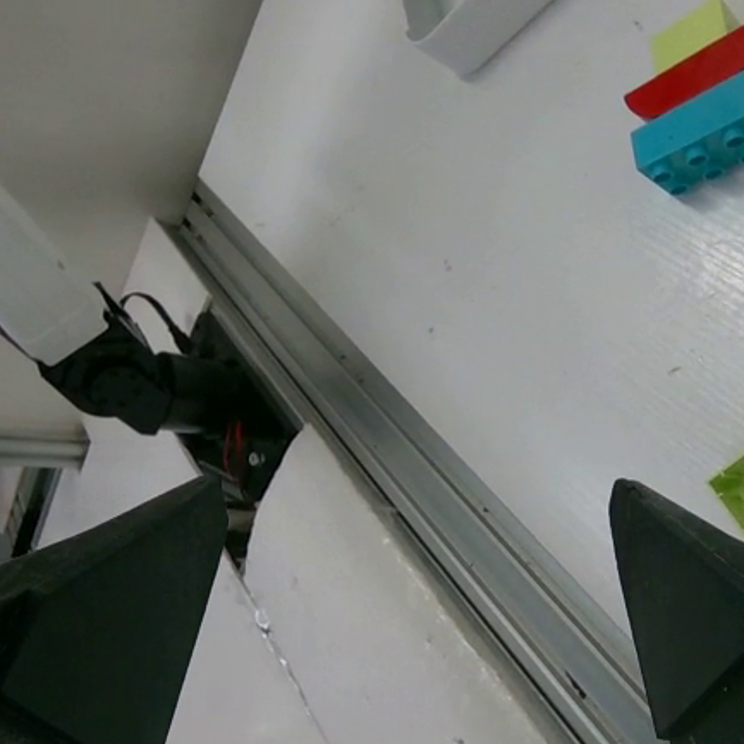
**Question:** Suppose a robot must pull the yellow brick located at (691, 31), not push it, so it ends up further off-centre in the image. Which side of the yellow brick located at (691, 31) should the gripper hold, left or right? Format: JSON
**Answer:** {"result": "right"}

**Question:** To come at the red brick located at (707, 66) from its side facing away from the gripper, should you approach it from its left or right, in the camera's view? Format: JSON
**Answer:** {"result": "right"}

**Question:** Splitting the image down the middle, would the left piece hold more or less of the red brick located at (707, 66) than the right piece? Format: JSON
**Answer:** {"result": "less"}

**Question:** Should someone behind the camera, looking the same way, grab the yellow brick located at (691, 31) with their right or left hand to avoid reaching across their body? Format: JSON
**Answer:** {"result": "right"}

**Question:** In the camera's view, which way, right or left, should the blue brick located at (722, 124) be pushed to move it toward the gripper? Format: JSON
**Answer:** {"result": "left"}

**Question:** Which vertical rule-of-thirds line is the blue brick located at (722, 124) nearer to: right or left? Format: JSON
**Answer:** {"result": "right"}

